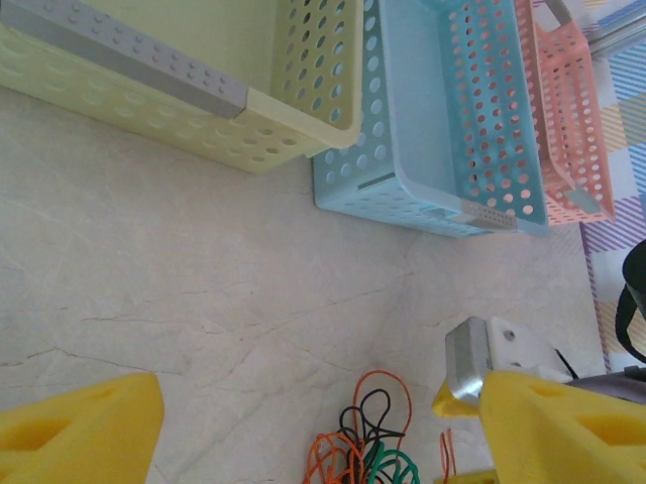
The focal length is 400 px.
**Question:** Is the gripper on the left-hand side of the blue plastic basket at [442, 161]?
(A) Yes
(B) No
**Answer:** (A)

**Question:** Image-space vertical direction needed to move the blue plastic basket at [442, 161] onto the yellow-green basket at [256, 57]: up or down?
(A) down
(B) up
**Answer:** (B)

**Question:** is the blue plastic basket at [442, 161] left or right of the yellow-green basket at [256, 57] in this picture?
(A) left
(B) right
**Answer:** (B)

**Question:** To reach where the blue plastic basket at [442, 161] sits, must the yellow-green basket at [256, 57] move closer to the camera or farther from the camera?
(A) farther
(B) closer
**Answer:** (A)

